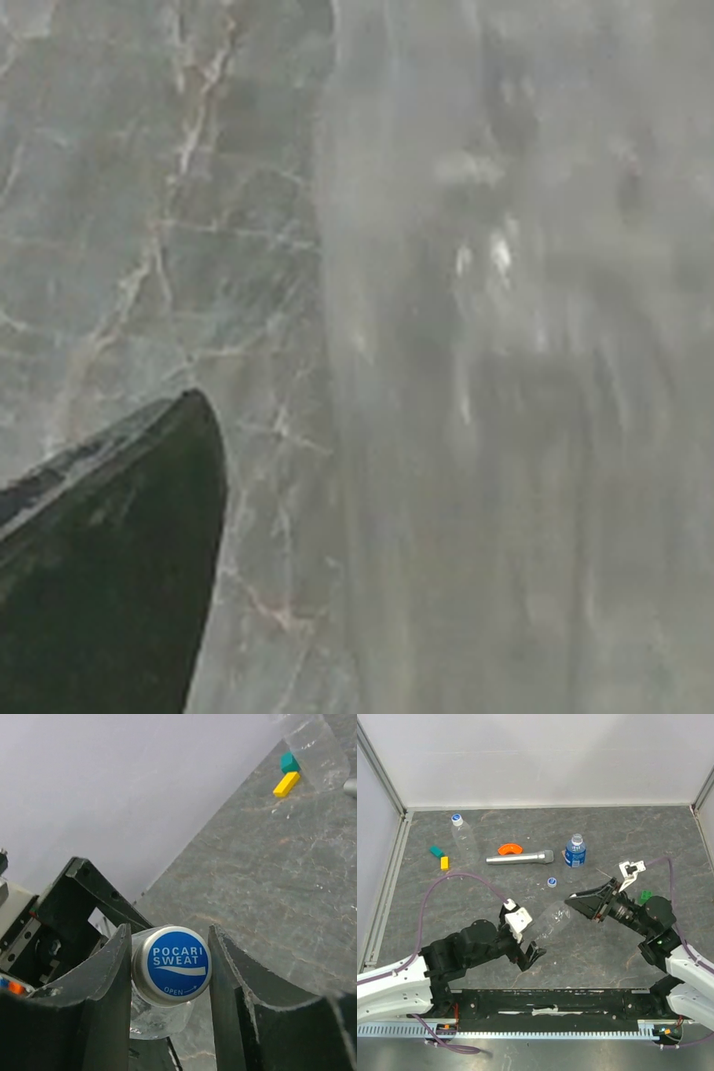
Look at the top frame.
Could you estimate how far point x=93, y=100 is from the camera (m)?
Roughly 0.333 meters from the viewpoint.
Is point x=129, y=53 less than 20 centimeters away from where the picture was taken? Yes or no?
no
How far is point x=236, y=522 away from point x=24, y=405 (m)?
Straight line: 0.047 meters.
